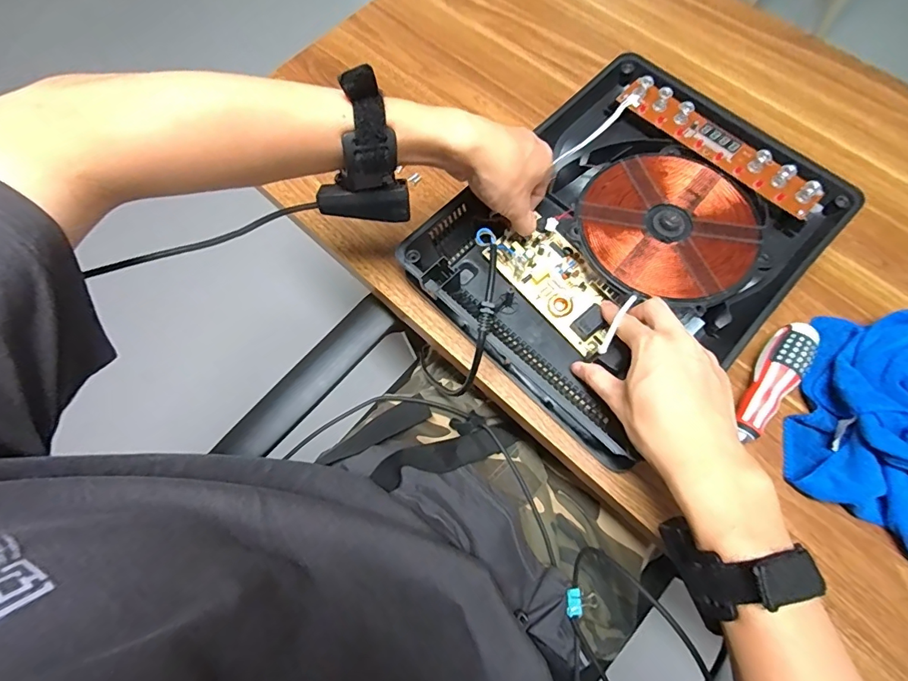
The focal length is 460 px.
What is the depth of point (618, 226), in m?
0.399
